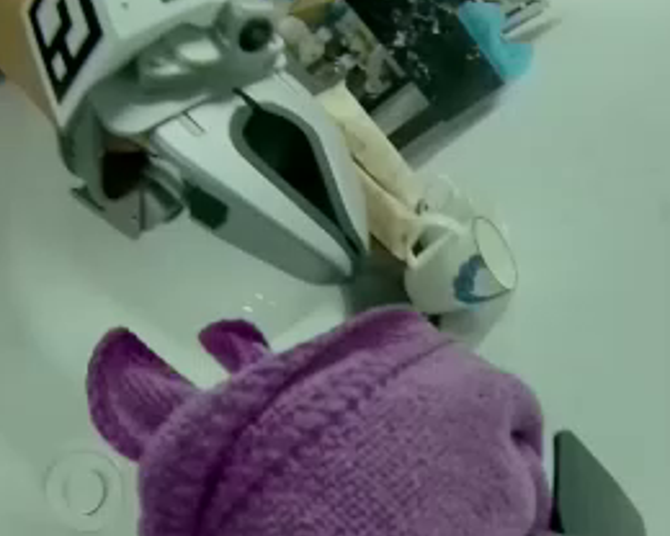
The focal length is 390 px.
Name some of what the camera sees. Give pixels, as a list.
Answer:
- purple cloth (338,485)

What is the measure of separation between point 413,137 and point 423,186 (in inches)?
21.42

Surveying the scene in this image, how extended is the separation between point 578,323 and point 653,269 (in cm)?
7.5

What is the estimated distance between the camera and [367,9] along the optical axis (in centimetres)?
71.5

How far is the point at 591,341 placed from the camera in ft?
0.774

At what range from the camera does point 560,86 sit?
1.941 feet

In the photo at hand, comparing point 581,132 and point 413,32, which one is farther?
point 413,32

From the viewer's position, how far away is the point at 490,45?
73.6cm

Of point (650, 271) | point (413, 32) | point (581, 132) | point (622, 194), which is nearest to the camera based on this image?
point (650, 271)

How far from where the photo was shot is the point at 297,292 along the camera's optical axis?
369 mm

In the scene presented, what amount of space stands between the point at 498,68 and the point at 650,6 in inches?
14.83

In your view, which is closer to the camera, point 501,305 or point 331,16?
point 501,305

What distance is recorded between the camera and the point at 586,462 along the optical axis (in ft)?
0.321

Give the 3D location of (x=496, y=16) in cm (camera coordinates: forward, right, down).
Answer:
(78.9, 32.2, -59.6)

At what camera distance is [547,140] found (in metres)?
0.490

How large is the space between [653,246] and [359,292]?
261 millimetres

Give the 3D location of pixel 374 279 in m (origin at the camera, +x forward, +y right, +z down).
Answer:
(0.380, 0.037, 0.011)

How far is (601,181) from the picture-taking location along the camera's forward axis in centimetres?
34.4
